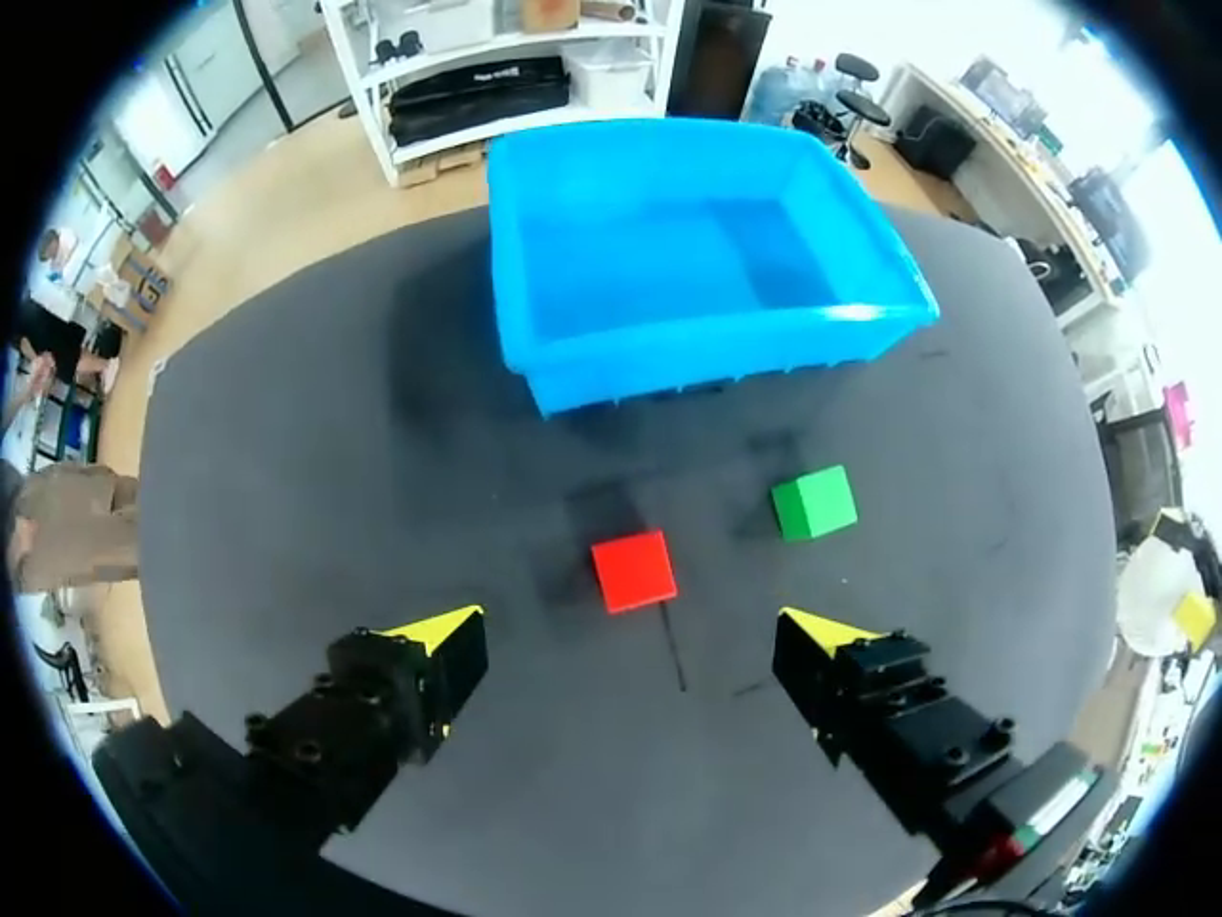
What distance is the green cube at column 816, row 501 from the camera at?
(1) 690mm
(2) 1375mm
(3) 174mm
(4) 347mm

(3) 174mm

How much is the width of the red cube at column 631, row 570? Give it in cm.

3.1cm.

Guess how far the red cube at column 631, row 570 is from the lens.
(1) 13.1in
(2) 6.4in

(2) 6.4in

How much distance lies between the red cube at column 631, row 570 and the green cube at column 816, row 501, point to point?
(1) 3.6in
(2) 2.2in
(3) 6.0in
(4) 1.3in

(1) 3.6in

